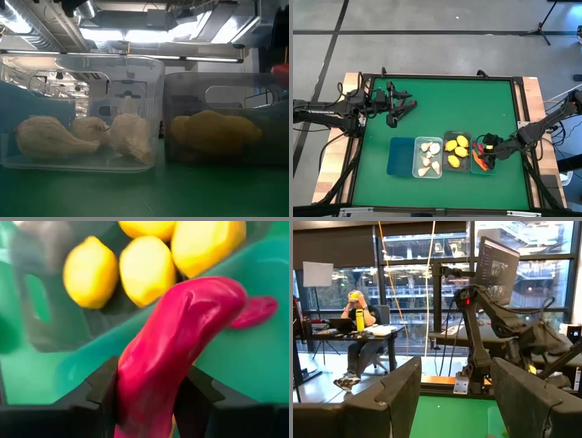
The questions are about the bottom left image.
the red pepper at (181, 335) z distance from camera	0.07 m
more remote of the teal bin at (247, 360) and the spot at (21, 374)	the spot at (21, 374)
spatial distance the red pepper at (181, 335) to the spot at (89, 303)	0.16 m
farther of the spot at (278, 345) and the spot at (54, 284)	the spot at (54, 284)
measured depth of the dark grey bin at (36, 312)	0.18 m
